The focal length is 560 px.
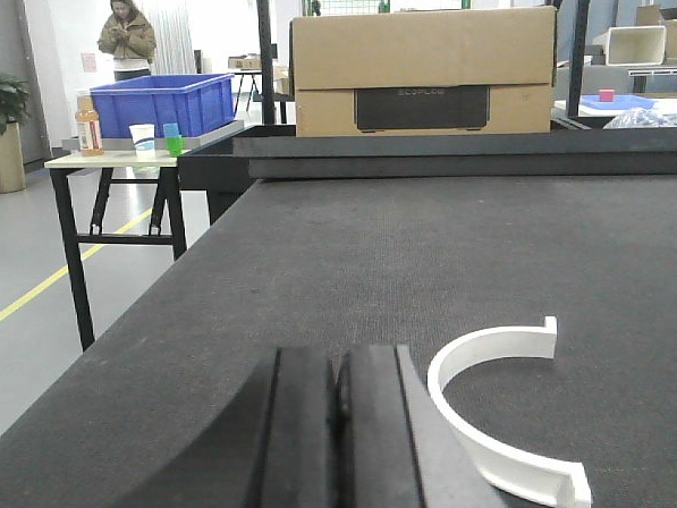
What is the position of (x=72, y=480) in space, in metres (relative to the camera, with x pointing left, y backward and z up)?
(0.159, -0.344, -0.135)

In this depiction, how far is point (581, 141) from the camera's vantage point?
991mm

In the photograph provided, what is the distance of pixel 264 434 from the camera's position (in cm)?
8.6

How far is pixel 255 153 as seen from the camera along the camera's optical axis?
104.3 cm

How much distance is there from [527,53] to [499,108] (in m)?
0.101

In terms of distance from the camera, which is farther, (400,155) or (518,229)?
(400,155)

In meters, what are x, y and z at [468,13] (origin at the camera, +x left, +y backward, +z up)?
(-0.227, -0.976, 0.421)

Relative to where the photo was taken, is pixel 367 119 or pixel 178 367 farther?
pixel 367 119

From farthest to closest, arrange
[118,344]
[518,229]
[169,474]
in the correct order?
[518,229], [118,344], [169,474]

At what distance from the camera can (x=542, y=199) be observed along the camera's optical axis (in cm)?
87.7

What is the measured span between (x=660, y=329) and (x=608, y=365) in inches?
3.43

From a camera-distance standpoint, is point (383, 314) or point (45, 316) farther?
point (45, 316)

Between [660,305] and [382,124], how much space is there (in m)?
0.620

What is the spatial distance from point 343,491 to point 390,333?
1.395 ft

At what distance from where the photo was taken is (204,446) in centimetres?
8.4

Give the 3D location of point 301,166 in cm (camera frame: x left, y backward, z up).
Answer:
(7.1, -105.3, 16.5)

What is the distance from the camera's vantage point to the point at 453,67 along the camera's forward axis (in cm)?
99.5

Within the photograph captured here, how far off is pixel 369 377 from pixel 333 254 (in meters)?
0.589

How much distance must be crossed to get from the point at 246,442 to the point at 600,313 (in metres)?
0.503

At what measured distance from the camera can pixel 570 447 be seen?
14.05 inches

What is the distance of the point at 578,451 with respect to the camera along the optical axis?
0.353 metres

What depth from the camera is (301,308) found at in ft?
1.804

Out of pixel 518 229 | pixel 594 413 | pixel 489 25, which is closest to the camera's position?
pixel 594 413
